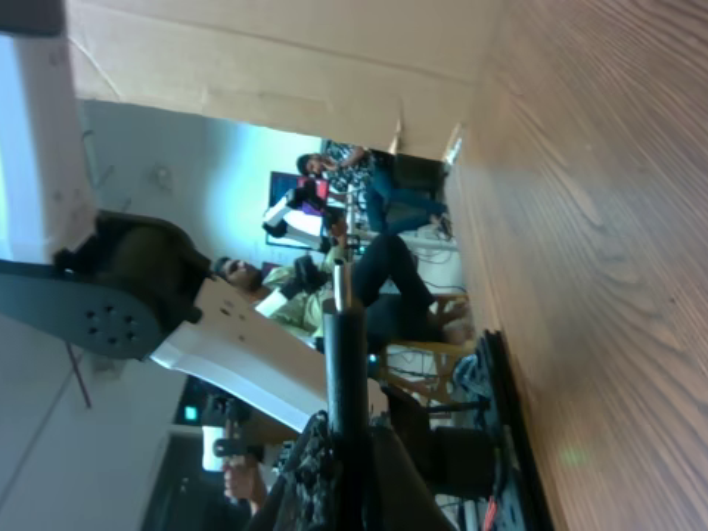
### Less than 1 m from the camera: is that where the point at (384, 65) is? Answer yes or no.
Yes

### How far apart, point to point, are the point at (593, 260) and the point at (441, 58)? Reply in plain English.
The point at (593, 260) and the point at (441, 58) sit about 0.478 m from each other.

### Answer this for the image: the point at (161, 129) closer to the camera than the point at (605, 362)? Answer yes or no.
No

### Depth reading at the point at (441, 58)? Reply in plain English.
The scene depth at the point at (441, 58) is 0.734 m.

